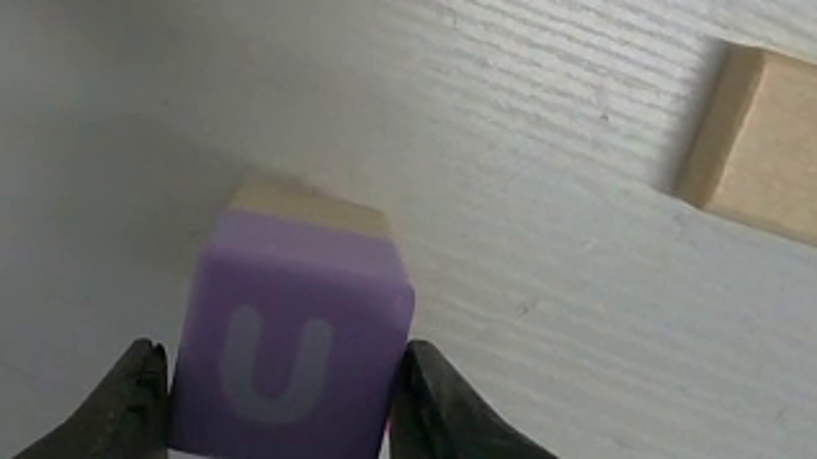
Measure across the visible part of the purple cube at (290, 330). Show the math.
True size ≈ 2.9 cm
Edge pixels: (188, 307), (401, 356)
Size in the image = √((401 − 188)² + (356 − 307)²) = 219 px
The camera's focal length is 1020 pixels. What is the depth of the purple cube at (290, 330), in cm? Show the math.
Distance from the camera = focal length × true size / size in the image = 1020 × 2.9 / 219 = 13.5 cm
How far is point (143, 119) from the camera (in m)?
0.19
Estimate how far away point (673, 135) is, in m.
0.18
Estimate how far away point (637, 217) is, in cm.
18.9
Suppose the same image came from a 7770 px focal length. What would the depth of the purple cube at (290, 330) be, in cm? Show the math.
Distance from the camera = focal length × true size / size in the image = 7770 × 2.9 / 219 = 102.9 cm
